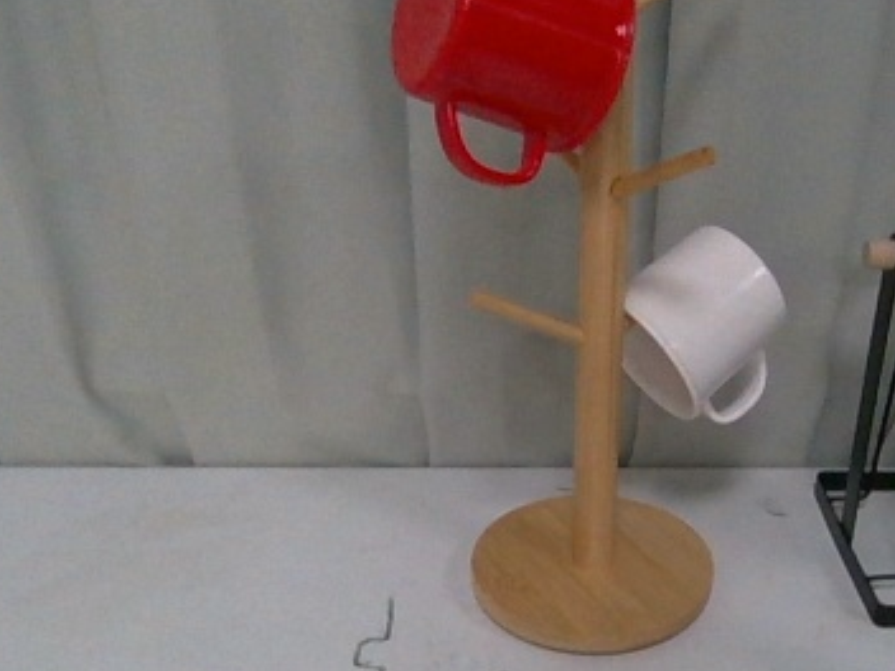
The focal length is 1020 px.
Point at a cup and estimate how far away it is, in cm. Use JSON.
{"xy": [512, 26], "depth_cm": 35.4}
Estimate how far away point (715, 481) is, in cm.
62.6
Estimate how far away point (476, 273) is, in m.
0.54
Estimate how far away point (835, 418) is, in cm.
61.8
